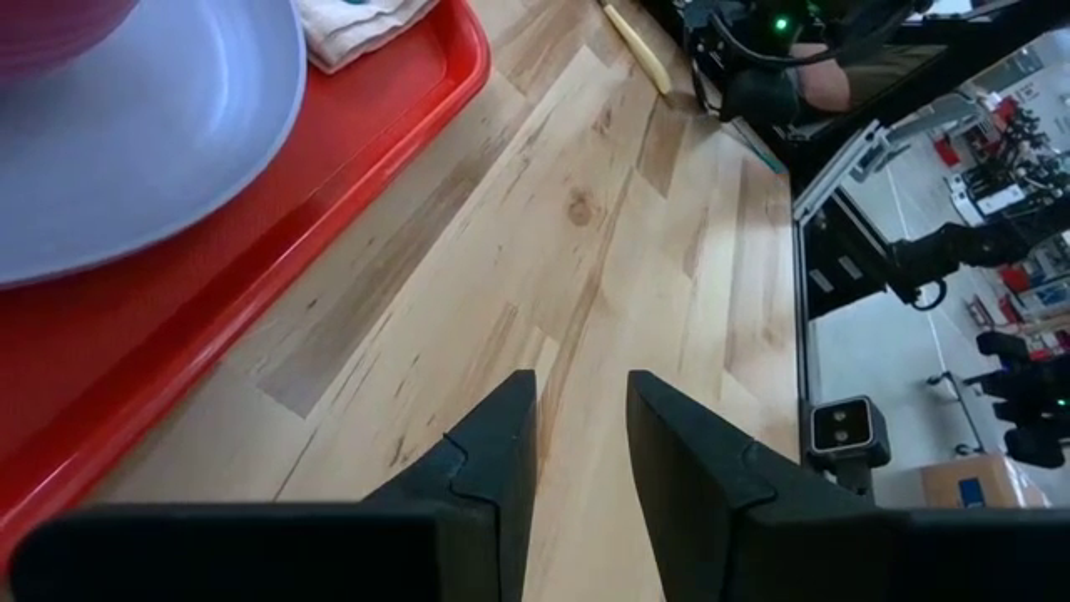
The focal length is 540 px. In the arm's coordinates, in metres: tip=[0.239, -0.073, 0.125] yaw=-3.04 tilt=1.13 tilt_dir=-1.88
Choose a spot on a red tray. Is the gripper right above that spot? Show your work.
Red tray: pixel (117, 331)
Going straight down, the gripper lands at: (331, 526)
Offset right in the image ≈ -0.083 m
Offset up in the image ≈ 0.048 m
Image right, in the arm's axes = (cos(yaw), sin(yaw)) = (cos(-3.04), sin(-3.04)) = (-0.995, -0.101)
Image up, in the arm's axes = (-sin(yaw), cos(yaw)) = (0.101, -0.995)
Move = offset right × image right + offset up × image up = -0.083 × (-0.995, -0.101) + 0.048 × (0.101, -0.995) = (0.087, -0.039) m
Target = tip + move = (0.239, -0.073) + (0.087, -0.039) = (0.326, -0.112) m
Length of the move = √(0.087² + (-0.039)²) = 0.095 m
Lined up (within 0.02 m)? 0.095 ≥ 0.02, so no
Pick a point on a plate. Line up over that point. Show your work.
Plate: pixel (146, 131)
Going straight down, the gripper lands at: (331, 526)
Offset right in the image ≈ -0.105 m
Offset up in the image ≈ 0.123 m
Image right, in the arm's axes = (cos(yaw), sin(yaw)) = (cos(-3.04), sin(-3.04)) = (-0.995, -0.101)
Image up, in the arm's axes = (-sin(yaw), cos(yaw)) = (0.101, -0.995)
Move = offset right × image right + offset up × image up = -0.105 × (-0.995, -0.101) + 0.123 × (0.101, -0.995) = (0.117, -0.112) m
Target = tip + move = (0.239, -0.073) + (0.117, -0.112) = (0.356, -0.185) m
Length of the move = √(0.117² + (-0.112)²) = 0.162 m
Lined up before moving (within 0.02 m)? 0.162 ≥ 0.02, so no
